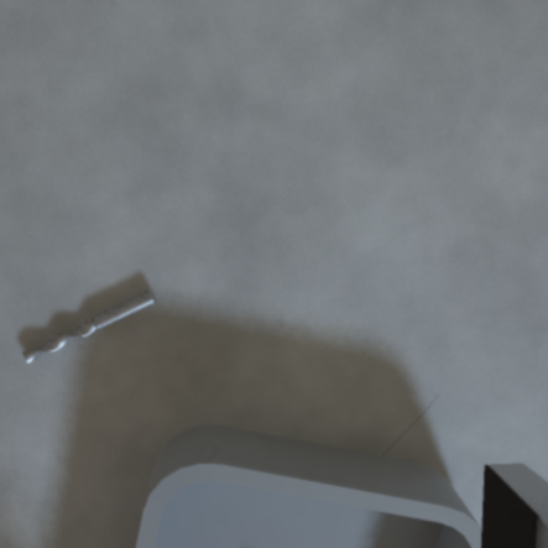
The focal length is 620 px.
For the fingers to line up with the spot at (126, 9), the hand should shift 3.3cm to the left.
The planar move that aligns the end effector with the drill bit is 5.0cm to the left and 0.1cm up.
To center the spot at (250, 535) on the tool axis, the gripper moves 1.6cm to the right and 9.9cm down.
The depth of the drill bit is 26.1cm.
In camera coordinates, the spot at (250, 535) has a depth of 28.6cm.
